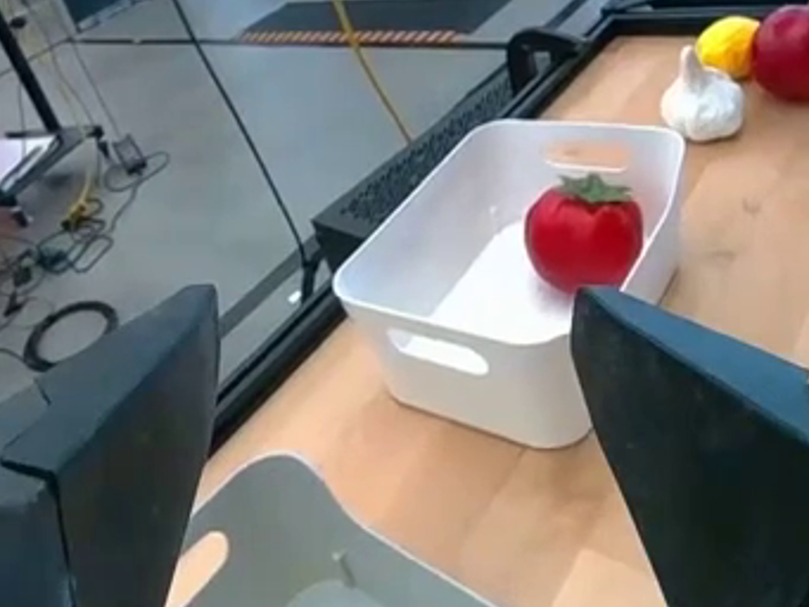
> From the camera's view, which way, left or right, would the red fruit located at (x=584, y=224) need to slide to meet the gripper?
left
> Cutting the print down the middle and keeping only the left piece, would you still have most of the red fruit located at (x=584, y=224)?
no
